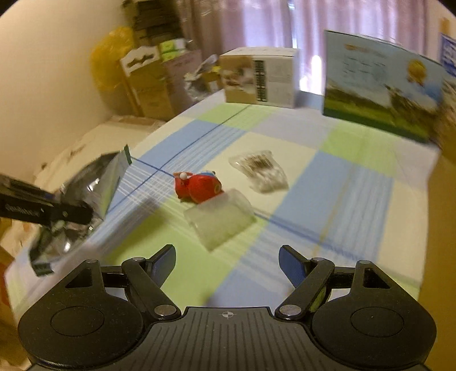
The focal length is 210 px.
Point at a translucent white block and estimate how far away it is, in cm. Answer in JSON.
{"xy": [219, 220], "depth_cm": 26.9}
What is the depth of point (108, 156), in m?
0.205
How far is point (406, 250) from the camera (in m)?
0.189
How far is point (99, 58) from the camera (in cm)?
100.8
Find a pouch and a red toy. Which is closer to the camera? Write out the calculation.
Pouch: at (85, 194), depth ≈ 19.6 cm
Red toy: at (199, 186), depth ≈ 26.7 cm
Comparison: 19.6 < 26.7
Closer: pouch
